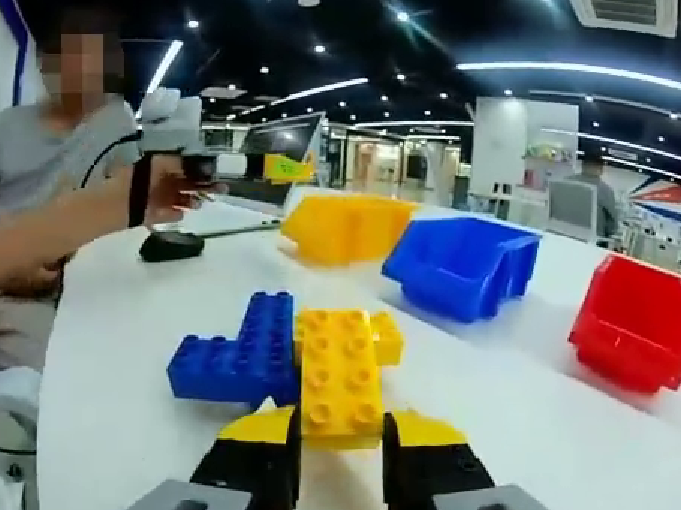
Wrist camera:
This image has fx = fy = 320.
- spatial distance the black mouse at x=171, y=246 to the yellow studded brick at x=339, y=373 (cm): 36.8
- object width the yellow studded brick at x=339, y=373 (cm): 3.2
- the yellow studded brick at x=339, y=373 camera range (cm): 12.3
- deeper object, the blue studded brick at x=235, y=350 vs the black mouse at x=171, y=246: black mouse
